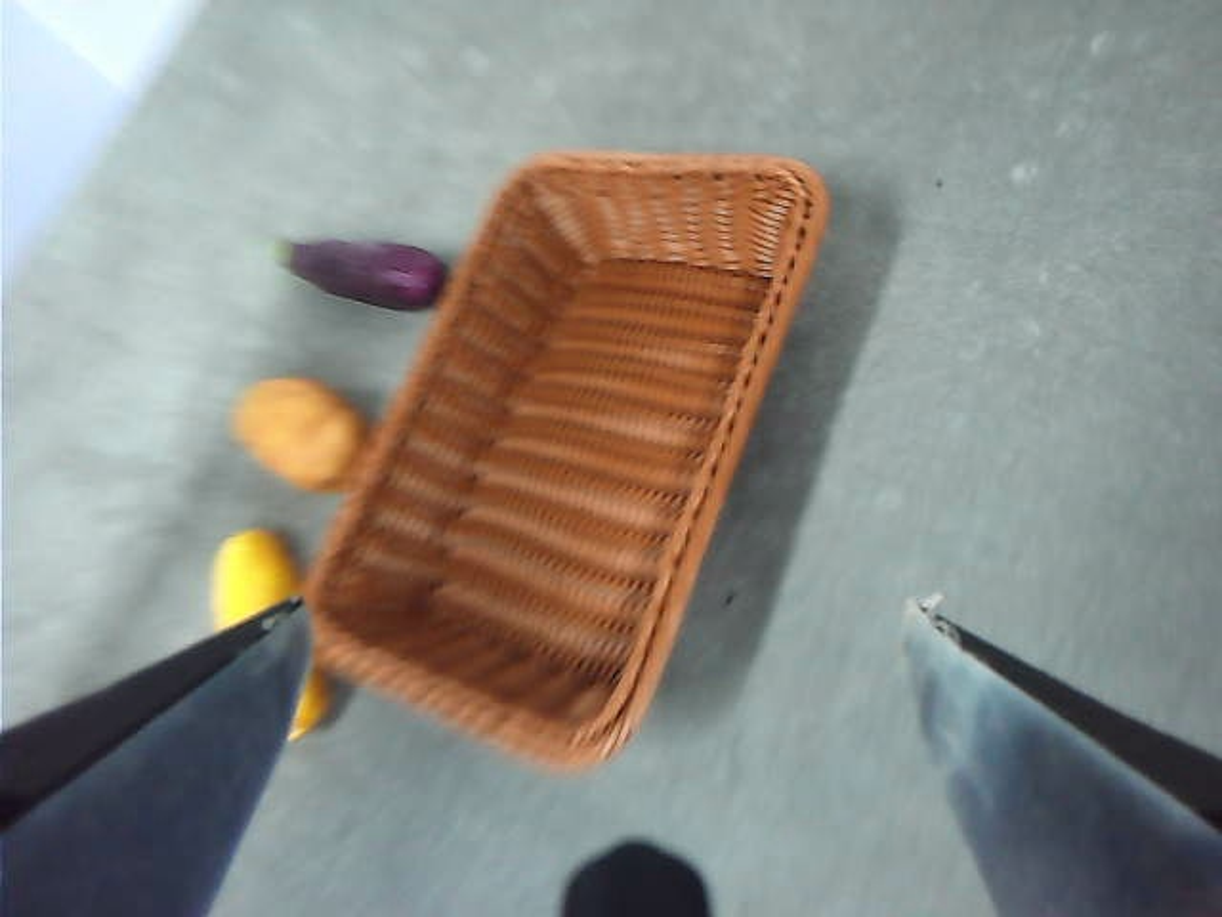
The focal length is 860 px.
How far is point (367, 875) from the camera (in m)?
0.419
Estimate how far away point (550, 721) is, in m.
0.343
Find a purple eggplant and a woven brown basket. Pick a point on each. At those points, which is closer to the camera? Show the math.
Purple eggplant: at (388, 276), depth ≈ 53.1 cm
Woven brown basket: at (503, 577), depth ≈ 44.8 cm
Depths: 44.8 < 53.1
Answer: woven brown basket
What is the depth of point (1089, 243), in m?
0.401
